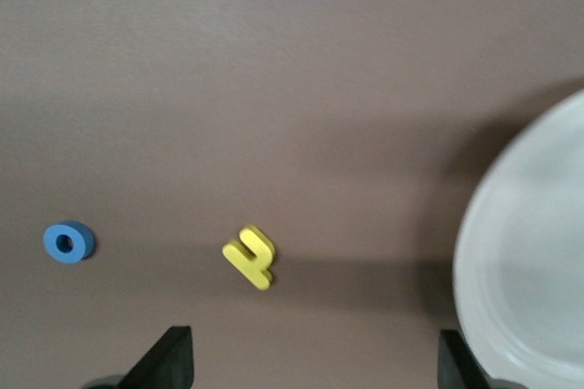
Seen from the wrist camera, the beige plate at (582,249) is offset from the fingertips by 141 millimeters to the right.
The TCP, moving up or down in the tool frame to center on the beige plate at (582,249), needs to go 18 millimeters up.
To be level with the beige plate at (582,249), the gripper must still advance 66 millimeters.
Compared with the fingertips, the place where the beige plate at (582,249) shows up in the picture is higher.
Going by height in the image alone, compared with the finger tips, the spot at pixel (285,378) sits lower.
